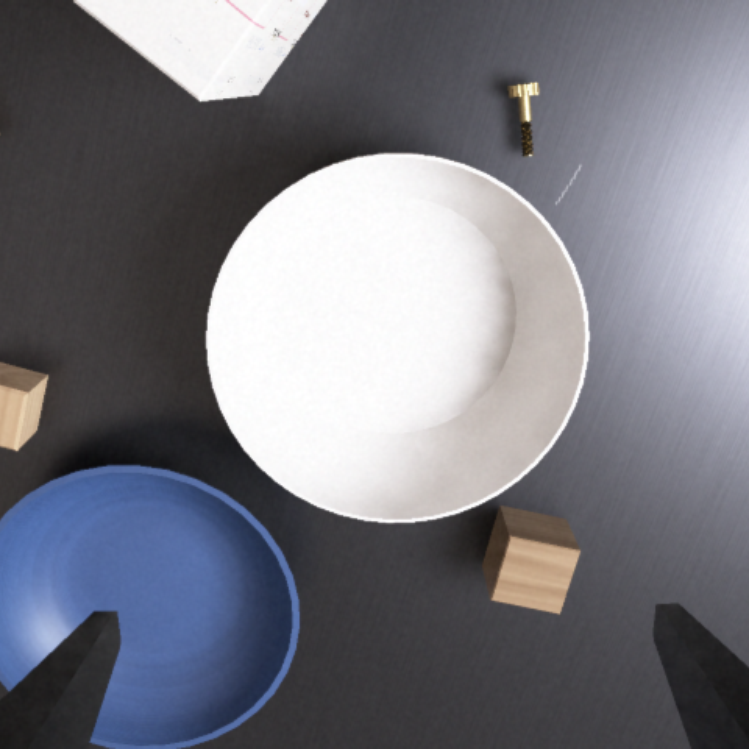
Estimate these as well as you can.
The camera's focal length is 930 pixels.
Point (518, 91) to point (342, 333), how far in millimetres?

120

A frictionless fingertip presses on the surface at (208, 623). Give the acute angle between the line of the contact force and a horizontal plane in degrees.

89

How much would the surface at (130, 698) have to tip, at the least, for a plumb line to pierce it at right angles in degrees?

44

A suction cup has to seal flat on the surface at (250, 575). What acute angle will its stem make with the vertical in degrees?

31

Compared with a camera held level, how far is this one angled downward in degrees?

73

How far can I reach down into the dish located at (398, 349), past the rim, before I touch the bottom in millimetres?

46

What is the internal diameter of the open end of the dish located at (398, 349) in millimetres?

140

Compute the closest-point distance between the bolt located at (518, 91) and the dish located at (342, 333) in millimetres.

23

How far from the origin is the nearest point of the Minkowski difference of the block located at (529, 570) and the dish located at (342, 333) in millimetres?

29

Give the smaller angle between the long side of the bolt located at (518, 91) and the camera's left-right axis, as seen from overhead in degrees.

83

